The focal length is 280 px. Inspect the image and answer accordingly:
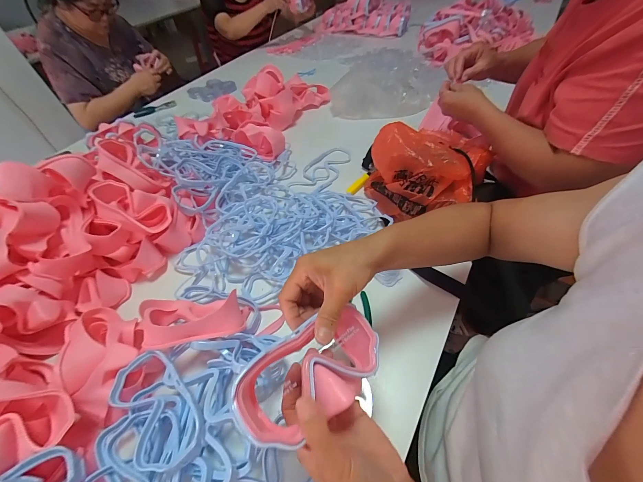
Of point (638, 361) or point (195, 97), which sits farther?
point (195, 97)

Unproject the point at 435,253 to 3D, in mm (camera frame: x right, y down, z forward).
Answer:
(137, 16, 331)

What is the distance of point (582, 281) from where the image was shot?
21.9cm

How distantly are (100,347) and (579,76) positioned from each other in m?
0.778

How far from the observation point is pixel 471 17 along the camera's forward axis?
101.5cm

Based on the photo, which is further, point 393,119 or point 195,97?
point 195,97

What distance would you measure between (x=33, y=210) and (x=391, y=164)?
61.7 cm

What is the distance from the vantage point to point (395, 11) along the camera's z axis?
4.250 feet

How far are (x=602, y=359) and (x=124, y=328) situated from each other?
52.9 centimetres

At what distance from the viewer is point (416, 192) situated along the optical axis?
0.513m

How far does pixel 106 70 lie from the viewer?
1.123 m

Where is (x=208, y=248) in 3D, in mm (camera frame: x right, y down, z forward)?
(-234, 16, 571)

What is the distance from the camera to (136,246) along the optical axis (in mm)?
557

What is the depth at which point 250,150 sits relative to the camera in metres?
0.727

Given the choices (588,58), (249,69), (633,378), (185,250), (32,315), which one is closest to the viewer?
(633,378)

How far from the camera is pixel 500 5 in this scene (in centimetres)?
104.7

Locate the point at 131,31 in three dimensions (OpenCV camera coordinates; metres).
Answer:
(-0.864, -0.952, 1.251)

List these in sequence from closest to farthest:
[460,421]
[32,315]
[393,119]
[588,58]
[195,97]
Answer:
[460,421] → [588,58] → [32,315] → [393,119] → [195,97]

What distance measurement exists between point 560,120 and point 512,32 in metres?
1.039

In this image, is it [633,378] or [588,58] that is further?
[588,58]

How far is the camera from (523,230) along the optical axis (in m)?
0.295

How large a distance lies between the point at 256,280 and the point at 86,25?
1.255 meters

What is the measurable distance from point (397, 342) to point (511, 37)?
1.316 m
